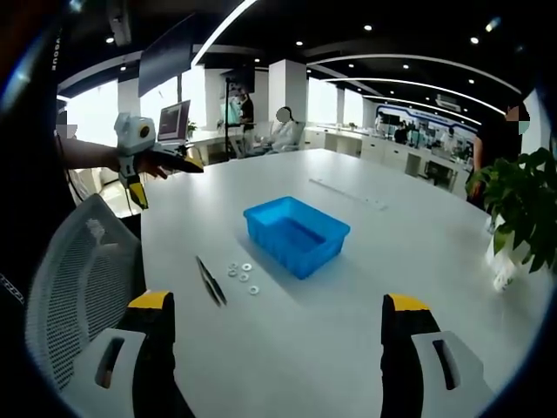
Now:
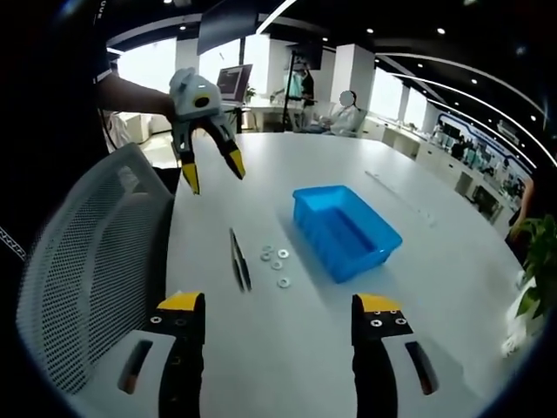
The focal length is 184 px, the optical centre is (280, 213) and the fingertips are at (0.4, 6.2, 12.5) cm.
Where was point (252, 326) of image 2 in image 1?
[235, 332]
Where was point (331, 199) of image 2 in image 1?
[279, 211]
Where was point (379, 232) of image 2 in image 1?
[328, 227]
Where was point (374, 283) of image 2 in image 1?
[336, 272]
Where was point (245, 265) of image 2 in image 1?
[216, 283]
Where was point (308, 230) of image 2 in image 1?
[264, 242]
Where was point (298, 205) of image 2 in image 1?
[250, 223]
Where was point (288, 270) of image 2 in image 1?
[254, 279]
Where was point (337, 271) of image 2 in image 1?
[297, 269]
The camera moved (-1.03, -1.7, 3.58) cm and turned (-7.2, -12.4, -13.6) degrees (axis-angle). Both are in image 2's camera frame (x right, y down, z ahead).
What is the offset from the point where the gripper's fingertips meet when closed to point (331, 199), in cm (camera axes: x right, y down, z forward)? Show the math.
Match in image 1: (279, 211)
Lens distortion: small
Without the rotation = (279, 211) rotated by (7.2, 12.4, 13.6) degrees = (323, 192)
Shift in x = 323 - 331 = -8 px, too small to triangulate
Estimated depth ≈ 35.1 cm
Right of the camera = (x - centre x) · depth / focal length = (331 - 280) · 35.1 / 184 = 9.7 cm
Down from the camera = (y - centre y) · depth / focal length = (199 - 213) · 35.1 / 184 = -2.7 cm
Offset = (right, down, depth) - fingertips = (9.7, -2.7, 35.1) - (0.4, 6.2, 12.5) = (9.3, -8.9, 22.6) cm
Between the fingers? no
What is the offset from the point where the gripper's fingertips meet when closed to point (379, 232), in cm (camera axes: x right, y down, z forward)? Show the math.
Match in image 1: (328, 227)
Lens distortion: too large to triangulate
Estimated depth ≈ 27.8 cm
Right of the camera ≈ 16.5 cm
Down from the camera ≈ 3.2 cm
Offset = (right, down, depth) - fingertips = (16.5, 3.2, 27.8) - (0.4, 6.2, 12.5) = (16.1, -3.0, 15.3) cm
Between the fingers? no
